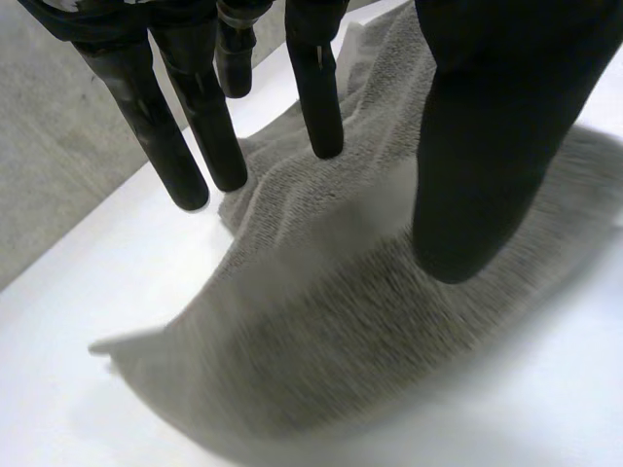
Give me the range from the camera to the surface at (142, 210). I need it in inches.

22.3 in.

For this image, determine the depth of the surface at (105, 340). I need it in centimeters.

35.6 cm.

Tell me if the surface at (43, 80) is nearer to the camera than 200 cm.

Yep.

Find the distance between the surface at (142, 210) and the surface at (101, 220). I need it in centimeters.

11.3 cm.

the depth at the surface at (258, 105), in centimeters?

67.4 cm.

